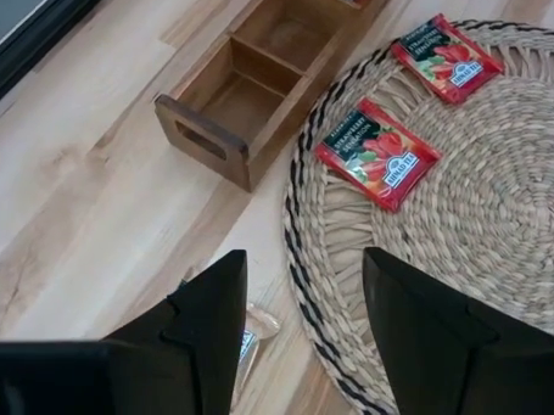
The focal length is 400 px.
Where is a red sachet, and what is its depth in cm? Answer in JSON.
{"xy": [370, 149], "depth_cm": 30.6}
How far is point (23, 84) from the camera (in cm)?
33.4
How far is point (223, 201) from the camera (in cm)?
30.2
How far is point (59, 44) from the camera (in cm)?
34.8
